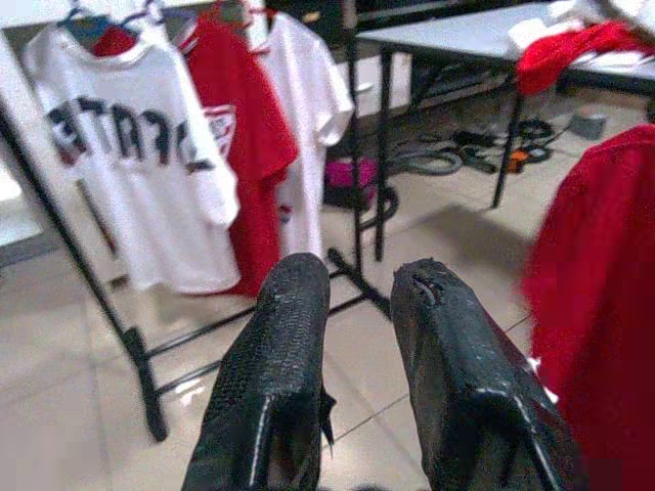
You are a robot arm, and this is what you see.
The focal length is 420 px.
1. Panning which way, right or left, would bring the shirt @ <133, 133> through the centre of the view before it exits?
Left.
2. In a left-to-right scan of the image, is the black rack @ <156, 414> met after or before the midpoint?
Before.
